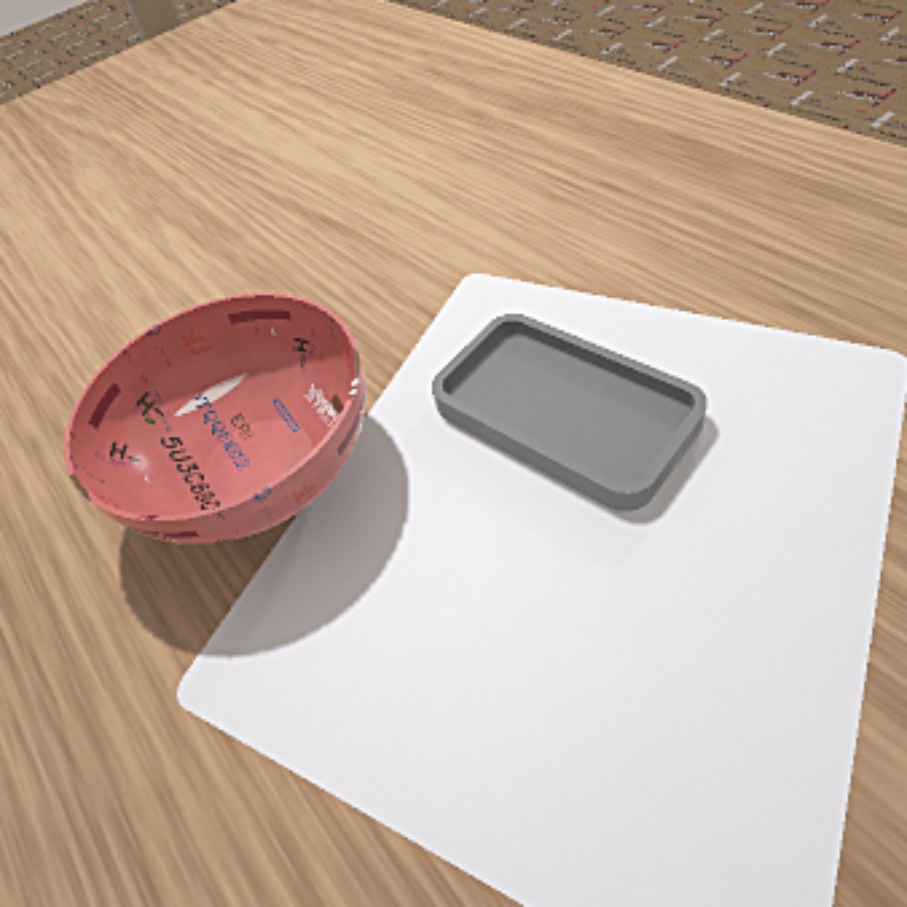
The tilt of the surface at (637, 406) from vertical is 90°.
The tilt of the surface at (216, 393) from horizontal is 41°.
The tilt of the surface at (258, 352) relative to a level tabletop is 55°.
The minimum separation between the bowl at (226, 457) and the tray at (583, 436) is 0.04 m.
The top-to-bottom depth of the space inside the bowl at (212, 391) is 0.07 m.
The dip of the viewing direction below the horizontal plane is 52°.
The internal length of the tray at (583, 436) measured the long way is 0.13 m.
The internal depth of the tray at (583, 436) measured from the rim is 0.01 m.
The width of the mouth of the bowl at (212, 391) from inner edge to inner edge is 0.16 m.
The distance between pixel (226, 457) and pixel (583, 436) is 0.22 m.
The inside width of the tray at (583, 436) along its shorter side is 0.07 m.
